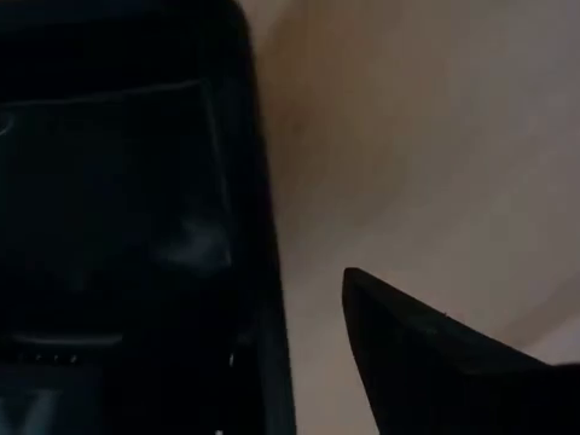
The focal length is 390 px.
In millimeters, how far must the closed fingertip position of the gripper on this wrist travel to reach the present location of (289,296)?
31

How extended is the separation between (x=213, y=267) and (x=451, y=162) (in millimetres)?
82

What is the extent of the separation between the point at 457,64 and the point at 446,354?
79 mm

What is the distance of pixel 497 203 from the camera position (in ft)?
0.405

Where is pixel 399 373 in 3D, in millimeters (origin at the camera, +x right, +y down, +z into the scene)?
(21, 30, 77)

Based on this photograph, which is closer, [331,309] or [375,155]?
[375,155]

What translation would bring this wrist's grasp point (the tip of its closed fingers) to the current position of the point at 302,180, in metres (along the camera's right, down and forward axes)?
(0.002, -0.031, 0.011)

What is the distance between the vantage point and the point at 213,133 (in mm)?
115

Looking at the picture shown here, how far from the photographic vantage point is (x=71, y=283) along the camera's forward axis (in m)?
0.136

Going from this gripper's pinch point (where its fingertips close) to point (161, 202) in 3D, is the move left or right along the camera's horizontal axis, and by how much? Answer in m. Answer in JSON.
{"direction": "left", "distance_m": 0.043}

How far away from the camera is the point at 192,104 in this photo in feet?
0.367

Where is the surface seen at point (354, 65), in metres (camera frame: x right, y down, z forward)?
(0.017, -0.041, 0.108)

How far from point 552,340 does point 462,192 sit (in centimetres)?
6.9

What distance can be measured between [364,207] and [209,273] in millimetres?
57

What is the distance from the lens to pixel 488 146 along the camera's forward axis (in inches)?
4.59

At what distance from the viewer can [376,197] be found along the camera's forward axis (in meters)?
0.123

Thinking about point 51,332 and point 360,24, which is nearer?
point 360,24

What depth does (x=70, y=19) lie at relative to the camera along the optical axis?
0.335 feet

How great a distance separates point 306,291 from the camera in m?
0.139

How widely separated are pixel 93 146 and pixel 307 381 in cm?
11.8

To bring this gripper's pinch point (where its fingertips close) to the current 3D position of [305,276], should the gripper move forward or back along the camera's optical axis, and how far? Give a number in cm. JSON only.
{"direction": "forward", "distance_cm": 2.6}

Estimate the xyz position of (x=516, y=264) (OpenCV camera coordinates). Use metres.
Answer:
(0.073, 0.015, 0.132)

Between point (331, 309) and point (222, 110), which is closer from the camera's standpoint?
point (222, 110)

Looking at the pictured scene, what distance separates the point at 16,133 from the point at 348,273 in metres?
0.109

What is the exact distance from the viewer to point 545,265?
0.432ft
